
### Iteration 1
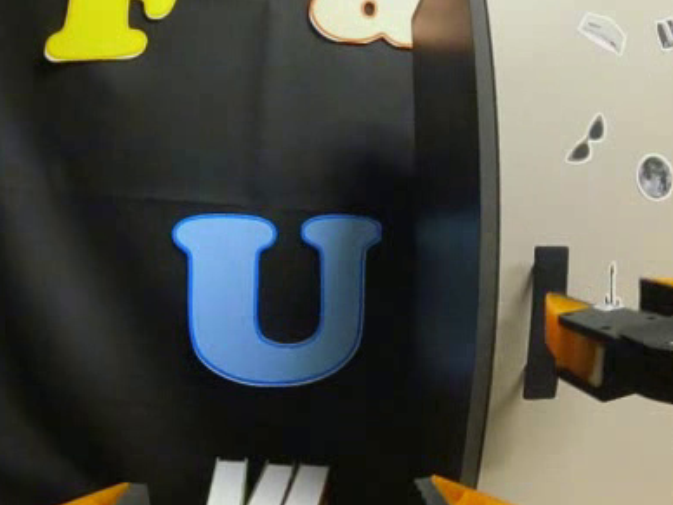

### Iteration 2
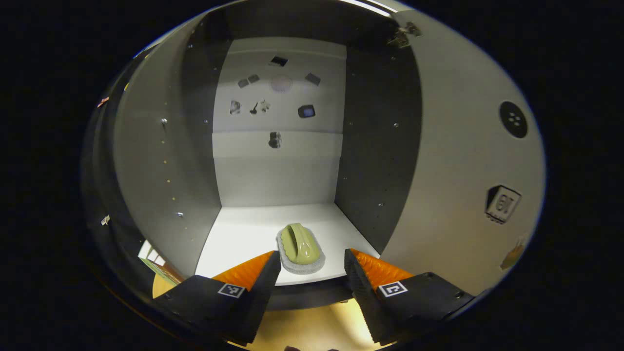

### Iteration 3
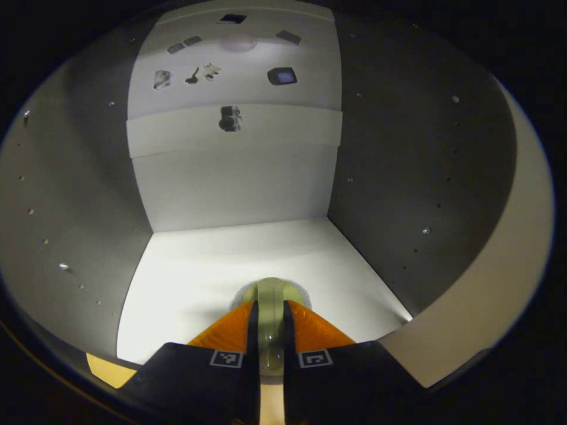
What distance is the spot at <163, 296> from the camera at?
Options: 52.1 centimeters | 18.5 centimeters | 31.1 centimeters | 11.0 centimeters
18.5 centimeters
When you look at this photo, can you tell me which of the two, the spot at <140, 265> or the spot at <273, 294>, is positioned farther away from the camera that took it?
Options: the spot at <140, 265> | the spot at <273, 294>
the spot at <140, 265>
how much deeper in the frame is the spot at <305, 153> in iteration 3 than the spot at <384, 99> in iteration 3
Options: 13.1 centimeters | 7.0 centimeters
13.1 centimeters
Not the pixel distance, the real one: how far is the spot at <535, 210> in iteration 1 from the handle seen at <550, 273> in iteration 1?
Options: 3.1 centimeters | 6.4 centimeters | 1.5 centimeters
6.4 centimeters
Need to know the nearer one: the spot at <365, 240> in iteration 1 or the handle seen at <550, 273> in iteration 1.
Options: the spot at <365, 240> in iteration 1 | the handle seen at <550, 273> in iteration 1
the handle seen at <550, 273> in iteration 1
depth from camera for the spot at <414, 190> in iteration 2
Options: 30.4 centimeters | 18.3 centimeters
18.3 centimeters
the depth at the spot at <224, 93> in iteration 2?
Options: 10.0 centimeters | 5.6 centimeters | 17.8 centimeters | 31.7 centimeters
31.7 centimeters
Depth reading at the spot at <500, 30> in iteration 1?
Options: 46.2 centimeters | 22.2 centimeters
46.2 centimeters
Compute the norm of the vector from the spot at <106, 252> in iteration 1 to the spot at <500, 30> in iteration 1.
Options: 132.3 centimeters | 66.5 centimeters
66.5 centimeters
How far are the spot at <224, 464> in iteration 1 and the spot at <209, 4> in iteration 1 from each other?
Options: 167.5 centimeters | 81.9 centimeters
81.9 centimeters
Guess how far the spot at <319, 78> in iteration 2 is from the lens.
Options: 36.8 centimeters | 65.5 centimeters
36.8 centimeters
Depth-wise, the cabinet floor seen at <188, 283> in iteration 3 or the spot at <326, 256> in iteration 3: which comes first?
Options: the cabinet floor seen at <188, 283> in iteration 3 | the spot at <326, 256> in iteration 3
the cabinet floor seen at <188, 283> in iteration 3
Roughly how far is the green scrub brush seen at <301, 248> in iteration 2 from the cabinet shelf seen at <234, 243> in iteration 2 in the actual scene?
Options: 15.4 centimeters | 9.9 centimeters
15.4 centimeters
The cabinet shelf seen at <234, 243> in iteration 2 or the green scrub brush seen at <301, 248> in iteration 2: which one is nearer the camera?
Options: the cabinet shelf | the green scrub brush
the green scrub brush
